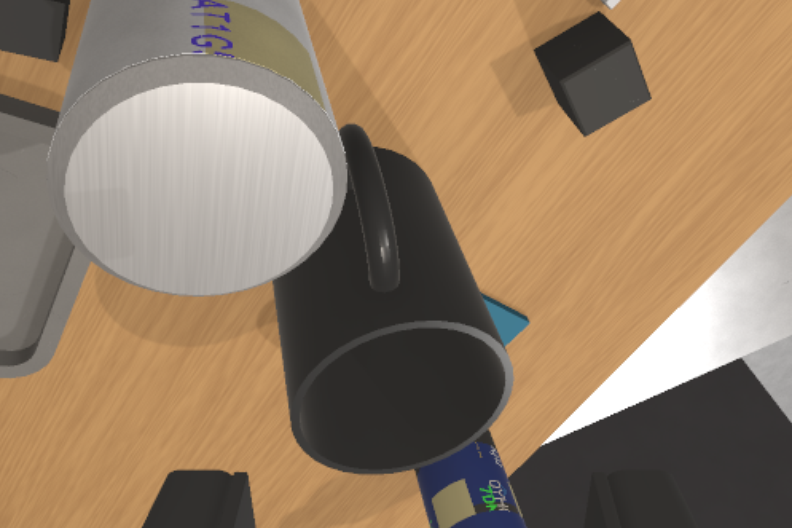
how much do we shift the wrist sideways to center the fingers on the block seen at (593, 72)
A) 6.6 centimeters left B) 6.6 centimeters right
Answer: B
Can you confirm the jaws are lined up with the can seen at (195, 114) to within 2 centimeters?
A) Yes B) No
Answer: B
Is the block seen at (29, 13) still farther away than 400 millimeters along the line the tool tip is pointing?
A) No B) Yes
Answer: A
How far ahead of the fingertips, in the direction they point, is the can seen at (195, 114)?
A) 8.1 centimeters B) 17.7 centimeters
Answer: A
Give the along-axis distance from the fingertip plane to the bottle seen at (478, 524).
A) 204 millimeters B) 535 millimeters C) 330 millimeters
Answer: A
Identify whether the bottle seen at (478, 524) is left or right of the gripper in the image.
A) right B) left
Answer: A
